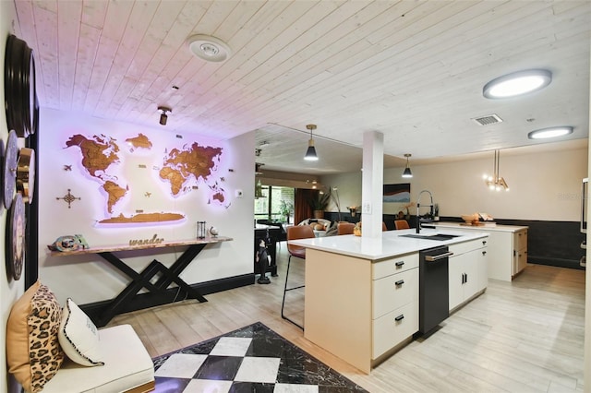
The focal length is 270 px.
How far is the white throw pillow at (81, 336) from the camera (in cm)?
137.0
